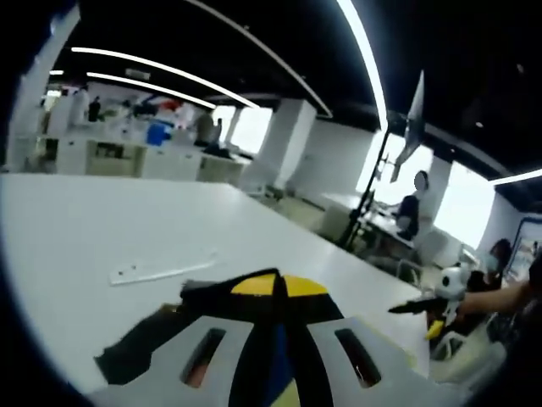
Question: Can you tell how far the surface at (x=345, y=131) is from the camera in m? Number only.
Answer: 4.30

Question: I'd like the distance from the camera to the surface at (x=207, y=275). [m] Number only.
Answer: 0.33

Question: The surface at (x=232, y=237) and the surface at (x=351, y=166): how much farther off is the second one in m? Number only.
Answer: 3.67

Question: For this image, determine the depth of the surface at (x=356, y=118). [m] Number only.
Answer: 4.12

